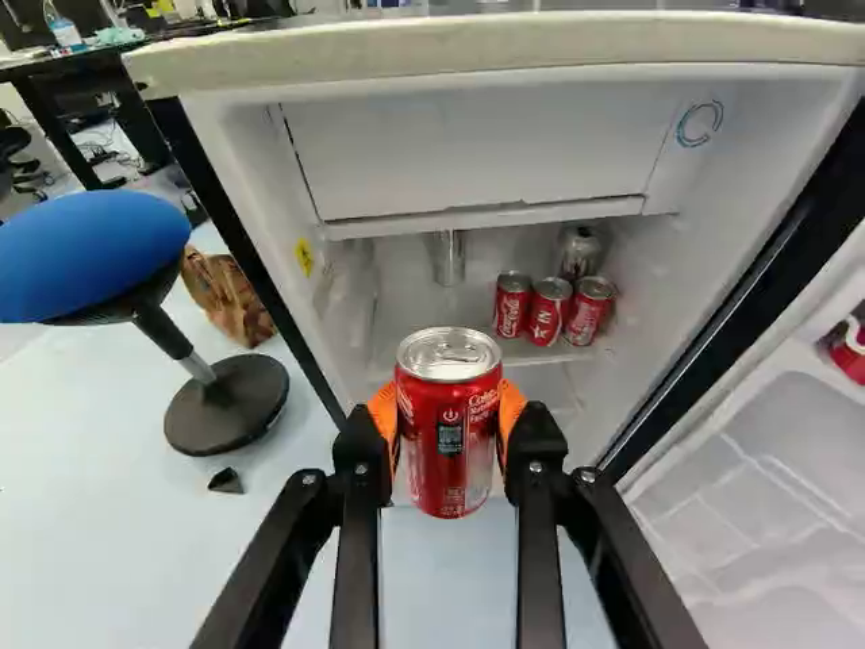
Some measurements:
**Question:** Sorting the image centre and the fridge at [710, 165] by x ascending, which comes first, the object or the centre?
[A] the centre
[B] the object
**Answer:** [A] the centre

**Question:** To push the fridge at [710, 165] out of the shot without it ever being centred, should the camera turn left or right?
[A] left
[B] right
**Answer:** [A] left

